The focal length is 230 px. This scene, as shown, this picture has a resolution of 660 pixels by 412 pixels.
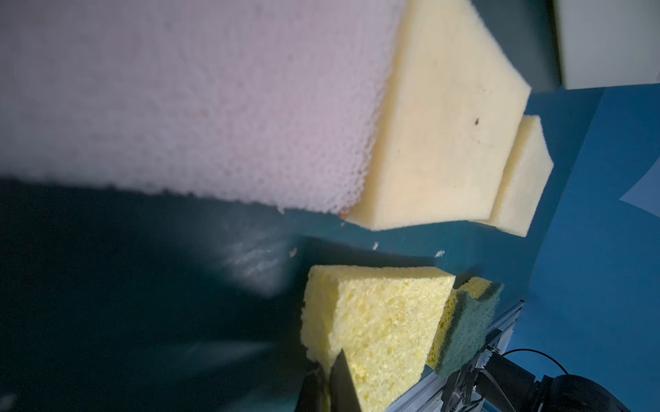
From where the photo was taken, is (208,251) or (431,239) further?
(431,239)

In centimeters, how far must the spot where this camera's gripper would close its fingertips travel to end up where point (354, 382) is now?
1.8

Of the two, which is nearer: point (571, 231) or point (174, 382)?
point (174, 382)

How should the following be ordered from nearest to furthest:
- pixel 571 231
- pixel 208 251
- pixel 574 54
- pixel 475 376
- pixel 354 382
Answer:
pixel 208 251, pixel 354 382, pixel 574 54, pixel 475 376, pixel 571 231

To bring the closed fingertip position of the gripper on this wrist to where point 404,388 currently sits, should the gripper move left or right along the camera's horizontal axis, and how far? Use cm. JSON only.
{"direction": "right", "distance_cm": 4.6}

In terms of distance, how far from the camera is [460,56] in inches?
3.02

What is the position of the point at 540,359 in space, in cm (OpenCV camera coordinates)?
(47.3, 27.9, 50.4)

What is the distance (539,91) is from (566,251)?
1.462 feet

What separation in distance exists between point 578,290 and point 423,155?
2.063 ft

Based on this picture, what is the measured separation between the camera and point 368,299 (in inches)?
3.66

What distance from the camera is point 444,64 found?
7.3 centimetres

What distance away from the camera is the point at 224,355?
77mm

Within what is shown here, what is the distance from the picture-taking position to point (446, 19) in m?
0.067

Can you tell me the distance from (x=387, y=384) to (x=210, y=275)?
0.107 meters

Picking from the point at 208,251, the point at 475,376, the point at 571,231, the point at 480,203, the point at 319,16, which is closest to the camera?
the point at 319,16

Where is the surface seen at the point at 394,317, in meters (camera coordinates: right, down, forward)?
(0.033, 0.042, 0.110)

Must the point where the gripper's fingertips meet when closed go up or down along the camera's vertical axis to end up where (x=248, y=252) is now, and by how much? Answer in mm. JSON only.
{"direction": "up", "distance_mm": 42}

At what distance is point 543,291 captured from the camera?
499 millimetres

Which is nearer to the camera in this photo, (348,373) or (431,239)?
(348,373)

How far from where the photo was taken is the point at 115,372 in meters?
0.058

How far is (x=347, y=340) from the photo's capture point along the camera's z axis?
89mm

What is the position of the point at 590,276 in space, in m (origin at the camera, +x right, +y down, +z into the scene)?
(0.520, 0.096, 0.451)

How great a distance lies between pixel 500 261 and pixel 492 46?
0.266m

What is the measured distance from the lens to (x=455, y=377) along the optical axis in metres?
0.285

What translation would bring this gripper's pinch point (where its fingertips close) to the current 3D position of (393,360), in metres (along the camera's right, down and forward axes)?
(0.035, 0.016, 0.024)

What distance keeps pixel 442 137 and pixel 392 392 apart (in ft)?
0.409
